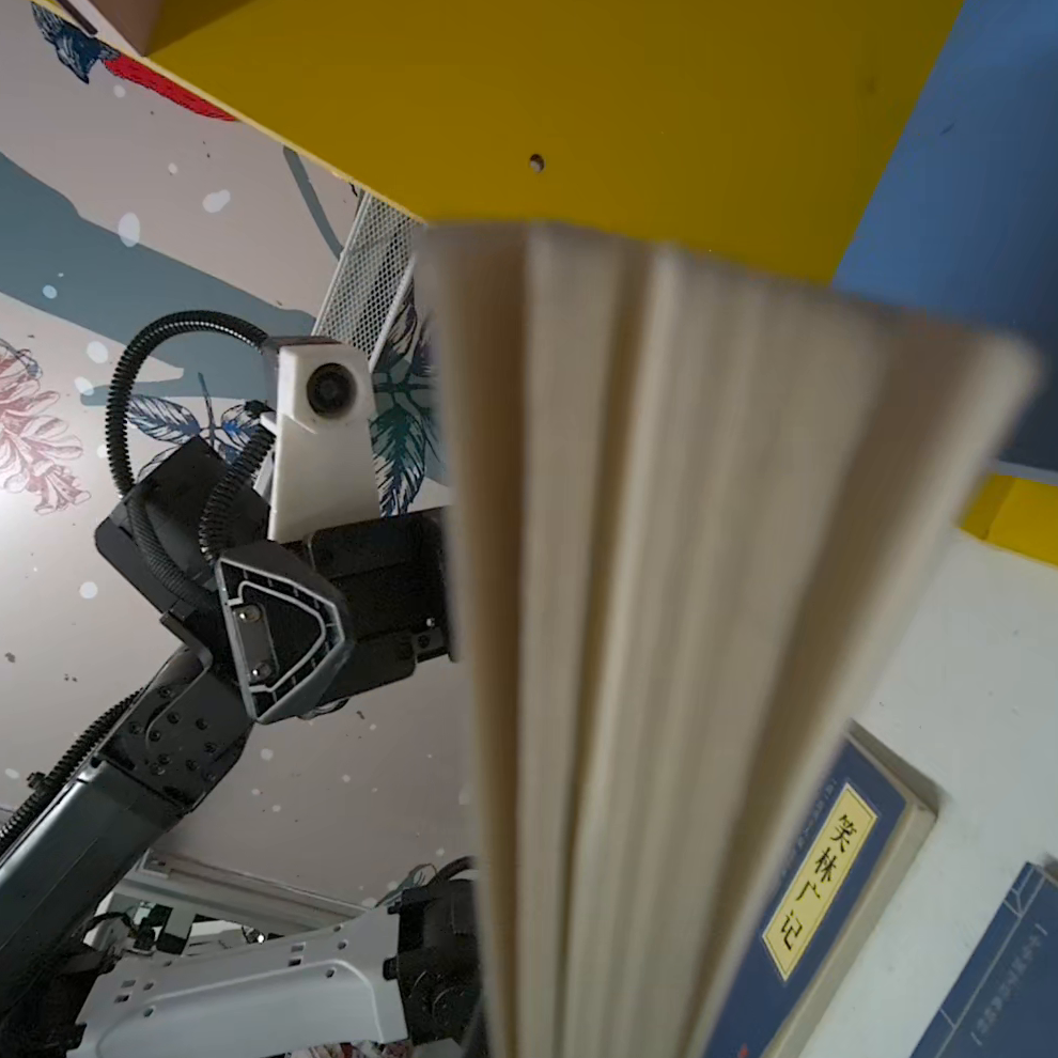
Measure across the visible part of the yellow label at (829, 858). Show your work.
Real span ≈ 9.2 cm
Edges: (773, 962), (862, 798)
Apparent span = sqrt((862 - 773)^2 + (962 - 798)^2) = 187 px
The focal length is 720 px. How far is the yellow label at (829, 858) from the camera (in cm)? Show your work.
Depth = focal length * real span / apparent span = 720 * 9.2 / 187 = 35.4 cm
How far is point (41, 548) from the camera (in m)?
0.68
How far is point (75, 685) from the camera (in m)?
0.71
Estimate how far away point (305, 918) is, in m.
0.80
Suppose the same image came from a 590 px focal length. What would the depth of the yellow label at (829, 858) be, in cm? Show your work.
Depth = focal length * real span / apparent span = 590 * 9.2 / 187 = 29.0 cm
